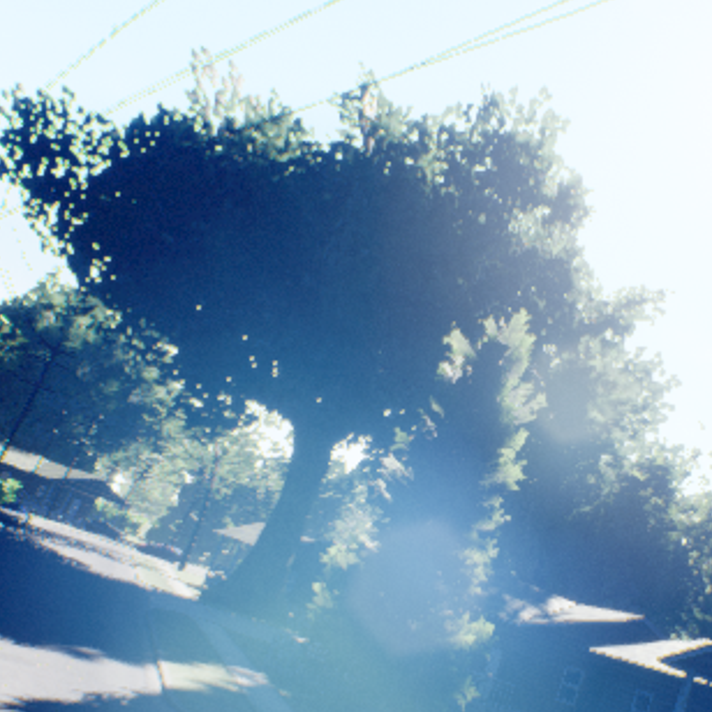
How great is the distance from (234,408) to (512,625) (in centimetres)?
2408

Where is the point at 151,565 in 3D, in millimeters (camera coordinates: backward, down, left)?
(-65935, 18260, 16898)

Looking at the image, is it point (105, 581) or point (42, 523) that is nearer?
point (105, 581)

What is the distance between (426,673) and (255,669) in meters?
5.79

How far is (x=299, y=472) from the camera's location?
167 ft

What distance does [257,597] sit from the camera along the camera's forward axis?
47.8 m

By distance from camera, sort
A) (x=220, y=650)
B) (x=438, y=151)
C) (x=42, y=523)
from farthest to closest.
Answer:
(x=42, y=523) → (x=438, y=151) → (x=220, y=650)

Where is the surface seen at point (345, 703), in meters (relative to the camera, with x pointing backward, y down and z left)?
(-23.18, 11.34, 0.34)

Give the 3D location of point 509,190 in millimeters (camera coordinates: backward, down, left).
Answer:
(-54700, -11625, -11432)

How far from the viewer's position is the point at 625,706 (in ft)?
85.6

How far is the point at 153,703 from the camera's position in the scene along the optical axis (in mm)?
15138

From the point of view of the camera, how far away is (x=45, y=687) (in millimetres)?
13875

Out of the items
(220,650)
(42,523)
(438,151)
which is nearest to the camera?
(220,650)

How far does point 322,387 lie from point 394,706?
24.4m

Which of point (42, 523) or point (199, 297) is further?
point (42, 523)

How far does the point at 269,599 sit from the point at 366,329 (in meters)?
18.9

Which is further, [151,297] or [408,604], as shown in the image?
[151,297]

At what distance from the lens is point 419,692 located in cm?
2043

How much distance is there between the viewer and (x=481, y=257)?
141 ft

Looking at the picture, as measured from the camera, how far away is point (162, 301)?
43.1 m

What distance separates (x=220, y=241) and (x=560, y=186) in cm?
2436

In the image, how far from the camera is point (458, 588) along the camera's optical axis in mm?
21885

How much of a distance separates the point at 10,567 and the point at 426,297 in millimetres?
22728
